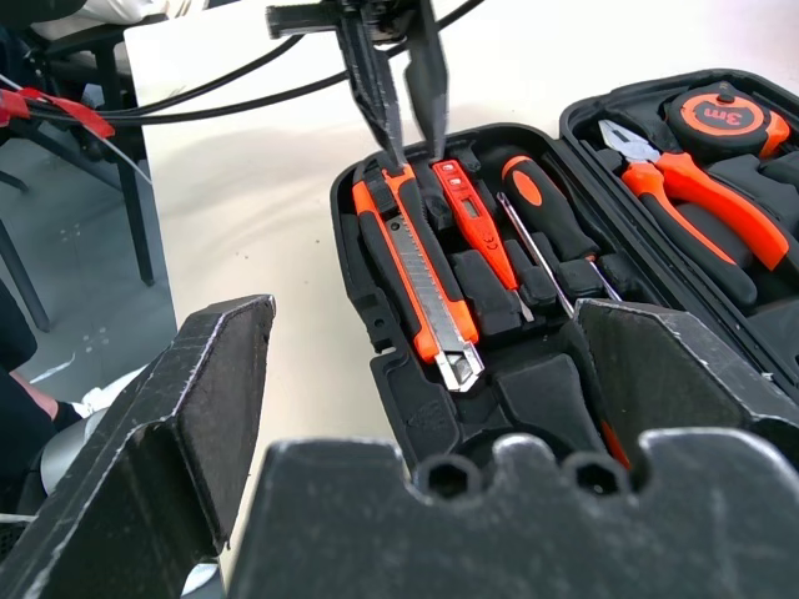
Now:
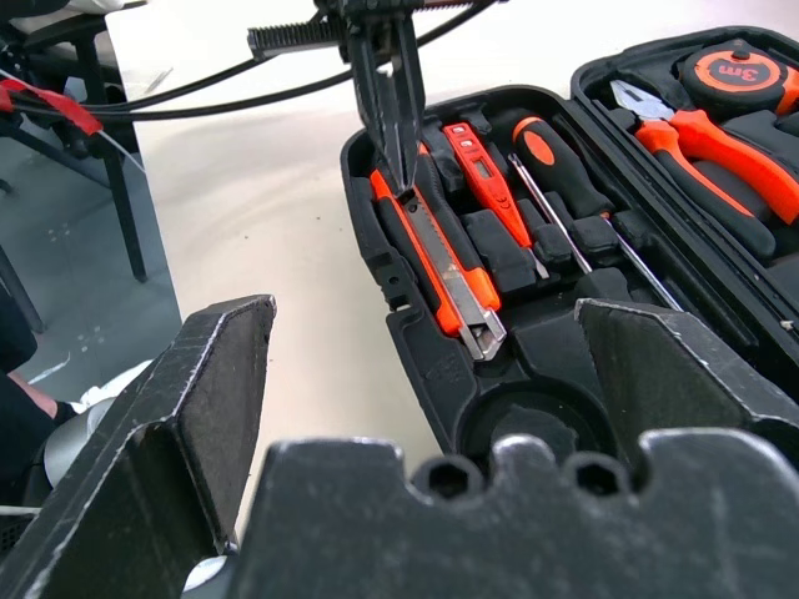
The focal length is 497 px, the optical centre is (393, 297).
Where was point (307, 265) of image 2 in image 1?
[297, 300]
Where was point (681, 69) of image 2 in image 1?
[667, 110]
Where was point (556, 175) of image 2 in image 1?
[543, 216]
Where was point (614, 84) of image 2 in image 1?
[602, 124]
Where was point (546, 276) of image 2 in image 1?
[531, 319]
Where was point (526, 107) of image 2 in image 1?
[515, 145]
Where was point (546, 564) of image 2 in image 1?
on the gripper
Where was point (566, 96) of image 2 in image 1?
[554, 136]
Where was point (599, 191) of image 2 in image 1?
[585, 233]
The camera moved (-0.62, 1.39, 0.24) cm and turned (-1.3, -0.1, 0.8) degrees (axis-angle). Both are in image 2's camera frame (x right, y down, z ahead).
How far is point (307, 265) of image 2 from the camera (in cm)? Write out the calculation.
Same point in image 1: (297, 300)
Lens distortion: small
With the camera's turn undone = (297, 300) rotated by (1.3, 0.1, -0.8) degrees = (298, 290)
Disparity in y = 290 - 265 = 25 px
Pixels from centre = 290 - 297 = -7 px
Depth = (focal length × move down - pixels from centre × move ahead) / disparity = (497 × 1.39 - (-7) × 0.24) / 25 = (690.83 - (-1.68)) / 25 = 692.51 / 25 = 27.7 cm
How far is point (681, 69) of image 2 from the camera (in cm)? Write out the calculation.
Same point in image 1: (667, 110)
Lens distortion: small
With the camera's turn undone = (667, 110) rotated by (1.3, 0.1, -0.8) degrees = (668, 93)
Disparity in y = 93 - 69 = 24 px
Pixels from centre = 93 - 297 = -204 px
Depth = (focal length × move down - pixels from centre × move ahead) / disparity = (497 × 1.39 - (-204) × 0.24) / 24 = (690.83 - (-48.96)) / 24 = 739.79 / 24 = 30.8 cm
